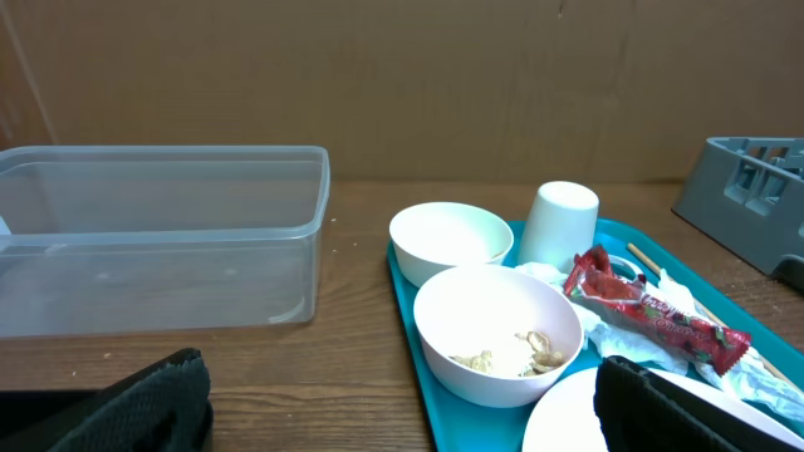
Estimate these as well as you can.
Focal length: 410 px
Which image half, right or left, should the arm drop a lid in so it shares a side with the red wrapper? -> right
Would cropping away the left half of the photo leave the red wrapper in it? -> yes
